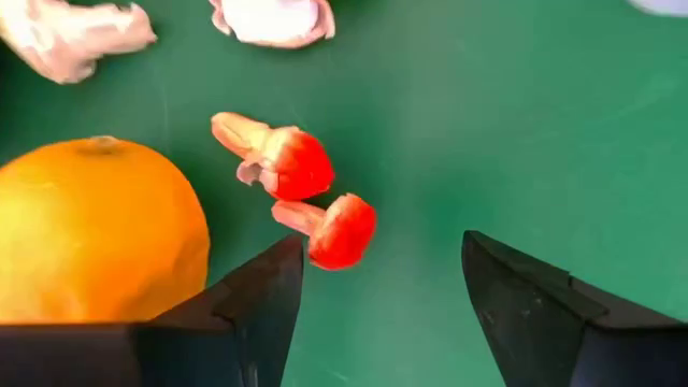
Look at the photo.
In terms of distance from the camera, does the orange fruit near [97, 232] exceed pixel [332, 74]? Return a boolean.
false
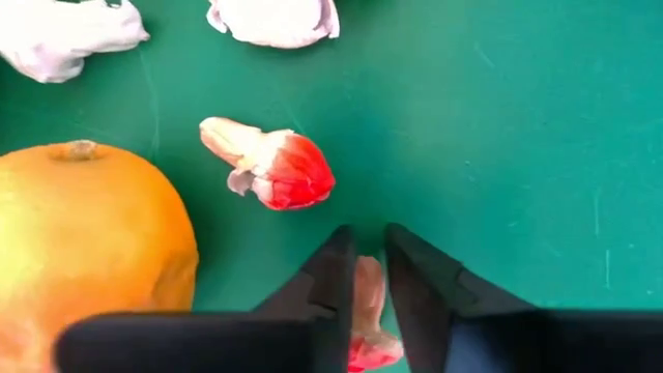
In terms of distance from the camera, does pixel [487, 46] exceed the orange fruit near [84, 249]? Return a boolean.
true
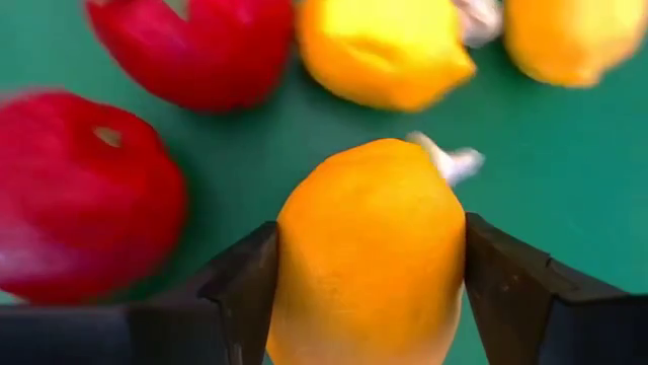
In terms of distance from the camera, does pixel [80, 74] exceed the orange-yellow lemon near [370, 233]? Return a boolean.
true
